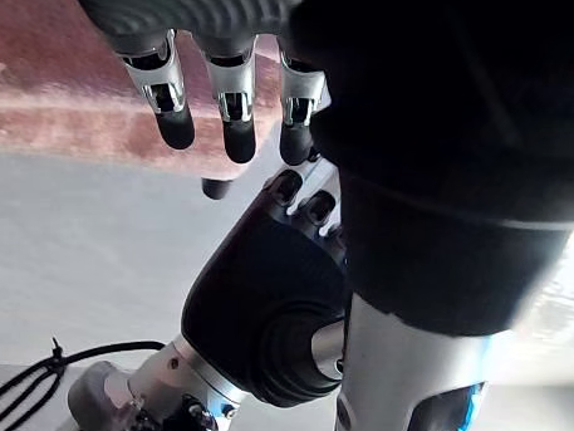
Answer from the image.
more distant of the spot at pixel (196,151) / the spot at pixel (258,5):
The spot at pixel (196,151)
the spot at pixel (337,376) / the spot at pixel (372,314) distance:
5.9 centimetres
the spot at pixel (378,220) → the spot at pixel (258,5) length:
4.8 centimetres
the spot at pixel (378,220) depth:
7.3 centimetres
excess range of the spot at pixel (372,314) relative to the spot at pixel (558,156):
3.0 centimetres
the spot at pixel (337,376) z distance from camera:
13.2 centimetres
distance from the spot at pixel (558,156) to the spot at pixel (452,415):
6.9 centimetres
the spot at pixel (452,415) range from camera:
9.1 centimetres
